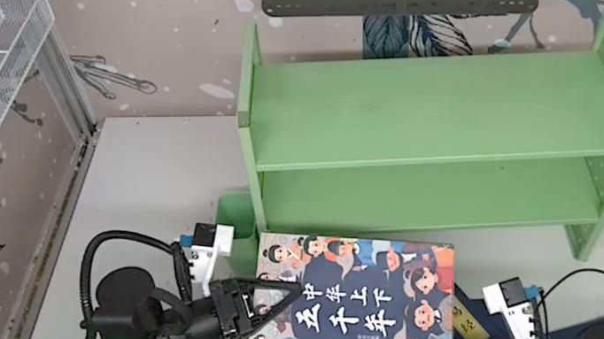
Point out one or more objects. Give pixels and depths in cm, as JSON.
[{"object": "green wooden shelf", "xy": [452, 142], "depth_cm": 81.7}]
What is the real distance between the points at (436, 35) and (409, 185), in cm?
32.4
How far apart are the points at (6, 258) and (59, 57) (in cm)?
36.7
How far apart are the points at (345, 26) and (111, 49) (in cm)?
42.0
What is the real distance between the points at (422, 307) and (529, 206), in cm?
26.1
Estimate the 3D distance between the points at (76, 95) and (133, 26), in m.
0.206
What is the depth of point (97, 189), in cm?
114.1
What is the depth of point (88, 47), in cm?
113.8
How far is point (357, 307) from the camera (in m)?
0.752
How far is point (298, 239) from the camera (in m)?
0.772
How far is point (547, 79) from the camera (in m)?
0.897
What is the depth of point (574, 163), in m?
0.993
